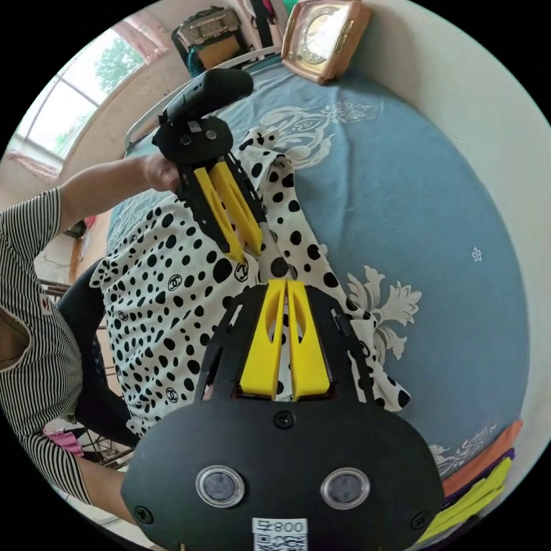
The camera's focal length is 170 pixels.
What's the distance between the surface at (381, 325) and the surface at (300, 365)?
About 19.1 cm.
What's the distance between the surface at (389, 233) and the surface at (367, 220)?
About 3.8 cm.
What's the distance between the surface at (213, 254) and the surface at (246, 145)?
About 20.3 cm.
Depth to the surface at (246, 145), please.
About 26.0 cm.
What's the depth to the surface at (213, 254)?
About 29.5 cm.
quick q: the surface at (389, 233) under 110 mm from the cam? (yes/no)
No.
